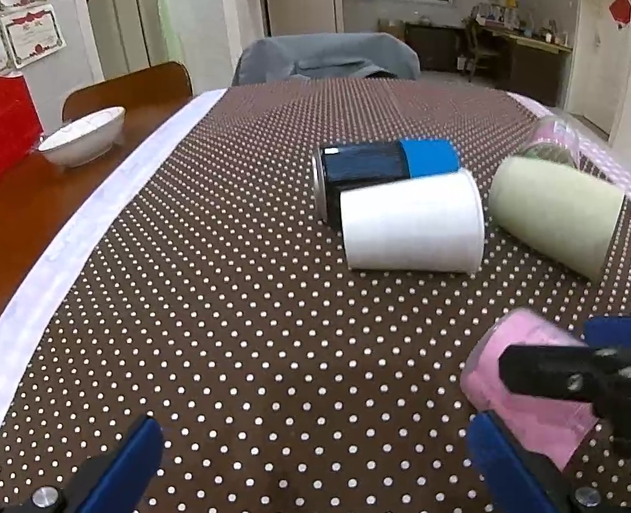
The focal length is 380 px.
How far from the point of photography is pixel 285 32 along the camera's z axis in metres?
3.39

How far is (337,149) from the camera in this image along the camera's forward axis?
27.4 centimetres

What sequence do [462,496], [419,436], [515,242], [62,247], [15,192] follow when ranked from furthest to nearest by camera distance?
[15,192] → [62,247] → [515,242] → [419,436] → [462,496]

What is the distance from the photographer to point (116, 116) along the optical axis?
0.53 m

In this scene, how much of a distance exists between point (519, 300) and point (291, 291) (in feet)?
0.51

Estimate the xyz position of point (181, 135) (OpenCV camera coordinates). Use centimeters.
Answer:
(-20.3, -19.1, 53.0)

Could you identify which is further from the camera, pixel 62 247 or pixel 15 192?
pixel 15 192

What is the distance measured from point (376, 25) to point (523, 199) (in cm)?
497.1

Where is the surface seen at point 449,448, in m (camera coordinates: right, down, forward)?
(0.067, 0.092, 0.158)

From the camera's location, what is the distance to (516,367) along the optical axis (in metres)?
0.12

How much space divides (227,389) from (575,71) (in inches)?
167.98

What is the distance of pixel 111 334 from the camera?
22.4cm

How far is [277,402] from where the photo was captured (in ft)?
0.60

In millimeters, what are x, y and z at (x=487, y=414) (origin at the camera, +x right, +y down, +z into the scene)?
(52, 46, 96)

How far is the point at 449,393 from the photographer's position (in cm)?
18.0

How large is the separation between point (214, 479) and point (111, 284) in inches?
7.26

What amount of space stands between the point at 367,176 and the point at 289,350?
0.13 meters

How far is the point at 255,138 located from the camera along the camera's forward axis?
1.580 ft

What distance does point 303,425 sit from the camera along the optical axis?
17.2 centimetres

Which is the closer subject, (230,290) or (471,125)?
(230,290)

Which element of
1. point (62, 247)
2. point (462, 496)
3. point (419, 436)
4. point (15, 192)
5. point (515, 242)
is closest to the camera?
point (462, 496)

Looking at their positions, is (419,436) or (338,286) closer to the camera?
(419,436)

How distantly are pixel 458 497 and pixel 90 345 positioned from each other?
9.55 inches
